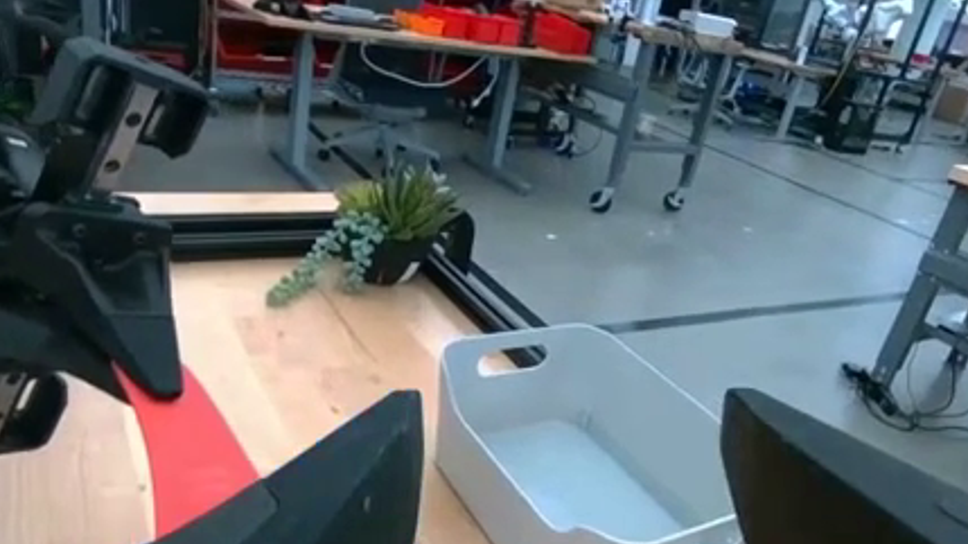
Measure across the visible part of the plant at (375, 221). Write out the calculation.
Physical span ≈ 18.8 cm
Edges: (267, 295), (441, 178)
Span in the image = √((441 − 267)² + (295 − 178)²) = 210 px
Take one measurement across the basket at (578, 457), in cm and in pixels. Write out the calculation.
Physical span ≈ 15.1 cm
Edges: (491, 538), (690, 398)
Span in the image = √((690 − 491)² + (538 − 398)²) = 243 px
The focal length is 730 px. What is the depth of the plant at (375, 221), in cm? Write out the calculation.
Depth = focal length × physical span ÷ span in the image = 730 × 18.8 ÷ 210 = 65.4 cm
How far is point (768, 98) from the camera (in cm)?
608.1
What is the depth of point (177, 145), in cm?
29.8
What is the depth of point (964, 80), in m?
5.30
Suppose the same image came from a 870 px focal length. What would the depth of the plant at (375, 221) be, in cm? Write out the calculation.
Depth = focal length × physical span ÷ span in the image = 870 × 18.8 ÷ 210 = 77.9 cm
